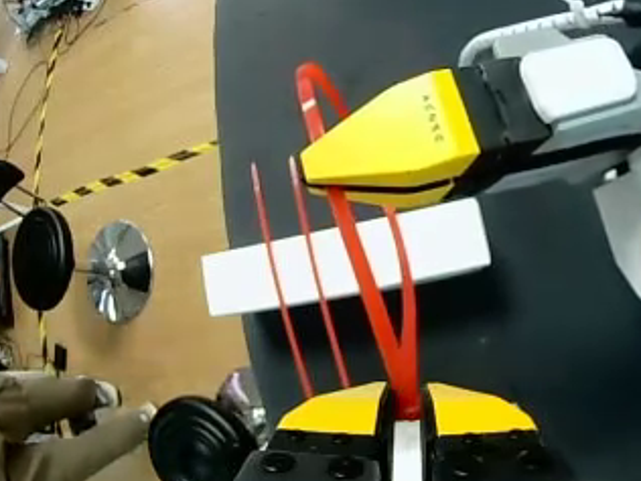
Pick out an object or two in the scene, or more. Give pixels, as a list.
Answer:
- white box (343, 258)

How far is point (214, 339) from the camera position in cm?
142.2

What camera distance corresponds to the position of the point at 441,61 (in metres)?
0.505

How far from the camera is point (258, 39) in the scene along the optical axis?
1.927ft

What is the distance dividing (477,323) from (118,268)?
1.414m

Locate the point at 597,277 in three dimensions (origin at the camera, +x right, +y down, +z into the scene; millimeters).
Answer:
(313, 49, 419)

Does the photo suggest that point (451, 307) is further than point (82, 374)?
No

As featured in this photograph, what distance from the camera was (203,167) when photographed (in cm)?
151.1

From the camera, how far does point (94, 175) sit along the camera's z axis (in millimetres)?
1671

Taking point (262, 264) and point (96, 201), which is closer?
point (262, 264)

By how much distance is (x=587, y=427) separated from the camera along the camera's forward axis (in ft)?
1.310

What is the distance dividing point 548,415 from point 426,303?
0.198 meters

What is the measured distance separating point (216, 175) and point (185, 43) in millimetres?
640

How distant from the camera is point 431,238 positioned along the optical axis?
1.231 feet

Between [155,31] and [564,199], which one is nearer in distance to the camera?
[564,199]

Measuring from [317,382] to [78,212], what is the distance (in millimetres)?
1616

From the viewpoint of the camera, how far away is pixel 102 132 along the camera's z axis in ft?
5.558

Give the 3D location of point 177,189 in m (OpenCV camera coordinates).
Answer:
(-0.537, -0.175, 1.532)
